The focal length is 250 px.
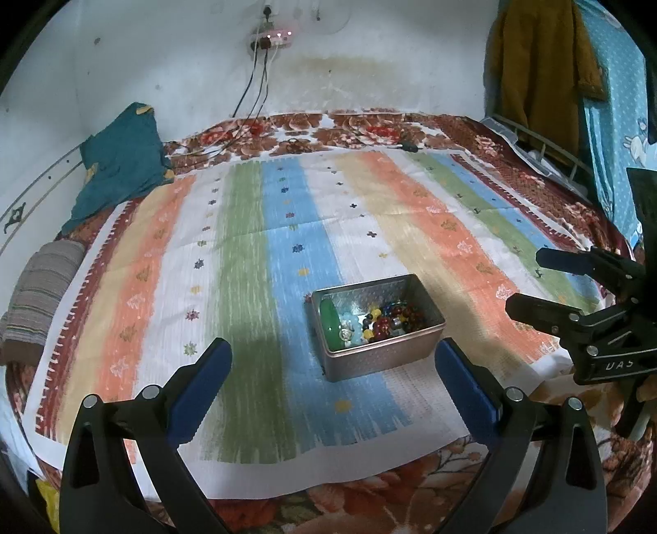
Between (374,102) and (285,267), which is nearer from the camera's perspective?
(285,267)

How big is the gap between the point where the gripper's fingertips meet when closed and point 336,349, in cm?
14.2

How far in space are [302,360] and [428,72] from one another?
1323 mm

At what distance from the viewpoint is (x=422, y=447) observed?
0.185 metres

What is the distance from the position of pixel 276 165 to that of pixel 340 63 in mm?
613

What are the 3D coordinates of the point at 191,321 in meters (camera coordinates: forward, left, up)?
(0.330, 0.211, -0.075)

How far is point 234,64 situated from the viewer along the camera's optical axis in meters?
0.716

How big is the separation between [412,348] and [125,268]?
1.831ft

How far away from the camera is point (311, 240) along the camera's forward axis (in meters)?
0.470

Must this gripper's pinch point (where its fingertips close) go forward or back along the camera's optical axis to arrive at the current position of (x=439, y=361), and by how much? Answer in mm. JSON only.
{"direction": "back", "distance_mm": 26}

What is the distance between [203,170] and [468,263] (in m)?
0.813

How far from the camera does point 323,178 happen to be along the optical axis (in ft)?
2.138

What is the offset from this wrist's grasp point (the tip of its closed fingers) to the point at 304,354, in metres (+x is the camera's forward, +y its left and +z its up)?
(0.179, 0.036, -0.072)

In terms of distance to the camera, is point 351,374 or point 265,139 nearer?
point 351,374

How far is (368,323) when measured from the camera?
34.4 cm

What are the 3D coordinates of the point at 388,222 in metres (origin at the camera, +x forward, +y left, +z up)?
(0.512, -0.116, 0.103)

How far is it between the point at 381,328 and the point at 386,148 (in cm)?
74.8

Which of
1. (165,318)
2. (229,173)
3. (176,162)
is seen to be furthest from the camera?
(176,162)

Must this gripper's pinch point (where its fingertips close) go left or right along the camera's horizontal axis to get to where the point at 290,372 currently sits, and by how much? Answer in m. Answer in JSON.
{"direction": "left", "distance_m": 0.051}

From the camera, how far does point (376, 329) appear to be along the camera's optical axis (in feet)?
1.096

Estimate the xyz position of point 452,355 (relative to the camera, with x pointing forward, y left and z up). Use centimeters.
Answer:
(9.2, -4.9, -3.5)

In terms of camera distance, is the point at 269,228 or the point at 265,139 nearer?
the point at 269,228

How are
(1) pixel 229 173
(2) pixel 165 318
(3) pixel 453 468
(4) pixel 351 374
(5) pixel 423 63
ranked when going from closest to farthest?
(3) pixel 453 468 → (4) pixel 351 374 → (2) pixel 165 318 → (1) pixel 229 173 → (5) pixel 423 63

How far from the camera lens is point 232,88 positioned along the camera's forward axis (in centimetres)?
79.0

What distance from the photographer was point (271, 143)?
0.841 m

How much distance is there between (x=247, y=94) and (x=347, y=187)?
69.9 centimetres

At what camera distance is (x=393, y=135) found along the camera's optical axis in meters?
0.906
